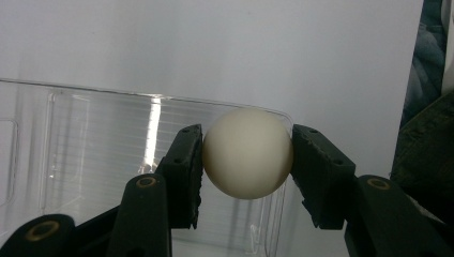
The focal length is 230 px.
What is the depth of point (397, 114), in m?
0.241
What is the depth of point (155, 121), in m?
0.257
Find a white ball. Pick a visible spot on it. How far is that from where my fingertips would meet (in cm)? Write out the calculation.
Where the fingertips would meet: at (246, 144), depth: about 11.4 cm
White ball: at (247, 148), depth: about 8.0 cm
Forward = object depth - fingertip depth = 8.0 - 11.4 = -3.4 cm
Right of the fingertips: about -0.2 cm
Down from the fingertips: about -0.1 cm
Straight-line distance = sqrt(forward^2 + right^2 + down^2) = sqrt((-3.4)^2 + (-0.2)^2 + (-0.1)^2) = 3.4 cm
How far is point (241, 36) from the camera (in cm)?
24.6
